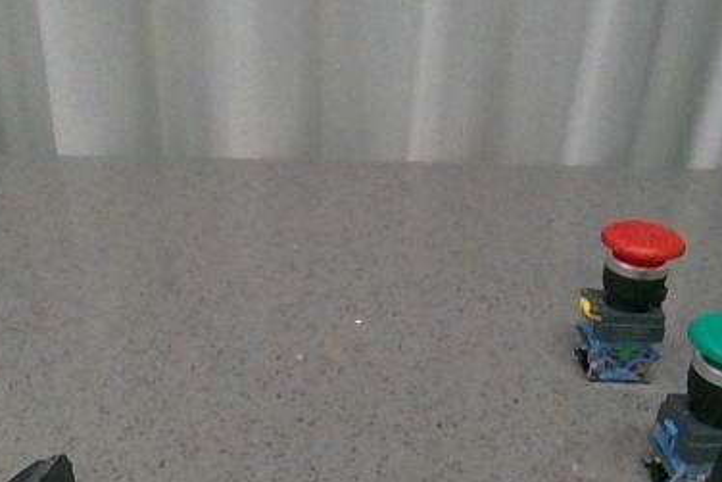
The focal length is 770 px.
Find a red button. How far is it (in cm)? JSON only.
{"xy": [644, 244], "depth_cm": 35.5}
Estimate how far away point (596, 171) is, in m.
0.69
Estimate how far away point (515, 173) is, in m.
0.68
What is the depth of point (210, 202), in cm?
61.1
